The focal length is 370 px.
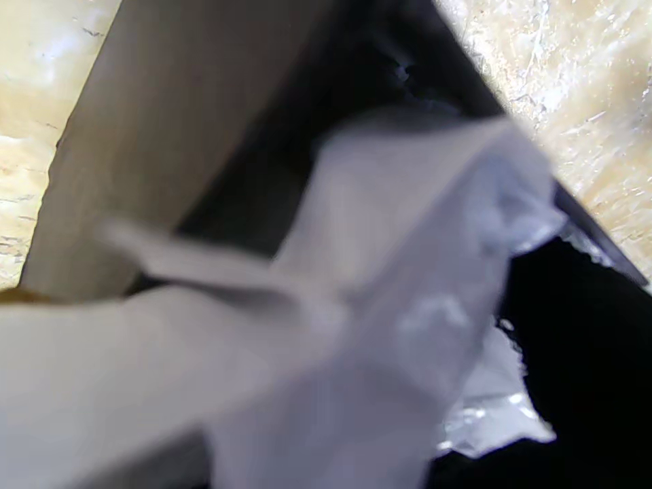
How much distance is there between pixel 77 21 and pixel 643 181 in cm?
44.9

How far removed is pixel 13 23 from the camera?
142 mm

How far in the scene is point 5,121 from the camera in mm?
171

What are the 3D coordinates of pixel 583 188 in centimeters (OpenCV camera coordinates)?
(23.6, -5.1, 33.0)

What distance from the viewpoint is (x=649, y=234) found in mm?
445

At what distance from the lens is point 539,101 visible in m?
0.236

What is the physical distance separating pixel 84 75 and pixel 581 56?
266 millimetres

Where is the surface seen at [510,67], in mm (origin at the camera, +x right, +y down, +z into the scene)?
(108, -103, 211)

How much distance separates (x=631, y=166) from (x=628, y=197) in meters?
0.055

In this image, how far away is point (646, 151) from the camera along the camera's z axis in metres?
0.306

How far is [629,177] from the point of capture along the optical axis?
1.091ft

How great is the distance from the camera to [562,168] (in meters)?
0.299

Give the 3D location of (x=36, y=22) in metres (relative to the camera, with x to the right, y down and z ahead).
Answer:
(-0.111, -0.085, 0.143)

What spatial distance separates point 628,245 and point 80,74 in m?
0.579

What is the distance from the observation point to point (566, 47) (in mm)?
209

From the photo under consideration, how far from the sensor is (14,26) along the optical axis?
143mm

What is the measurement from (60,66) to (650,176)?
459mm
